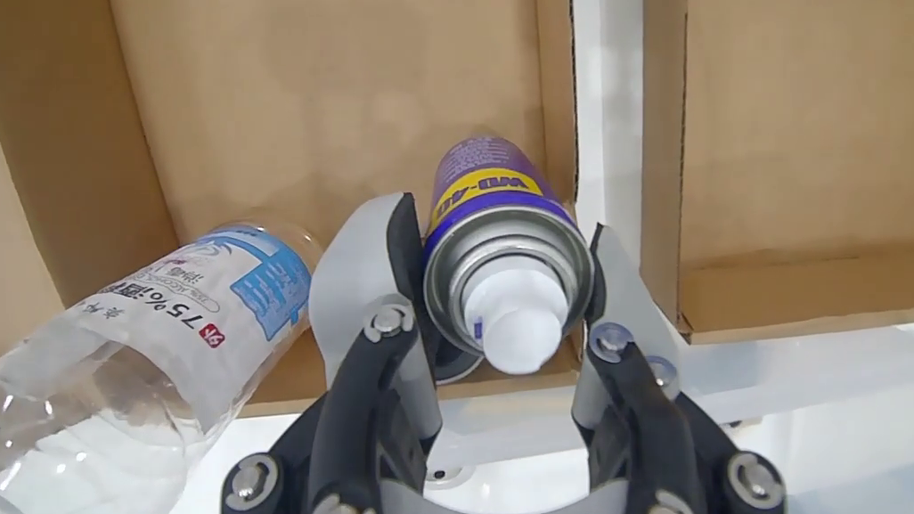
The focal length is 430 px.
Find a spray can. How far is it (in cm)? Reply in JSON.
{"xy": [510, 273], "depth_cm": 10.2}
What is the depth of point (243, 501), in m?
0.067
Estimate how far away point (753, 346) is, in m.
0.265
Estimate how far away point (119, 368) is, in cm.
11.0
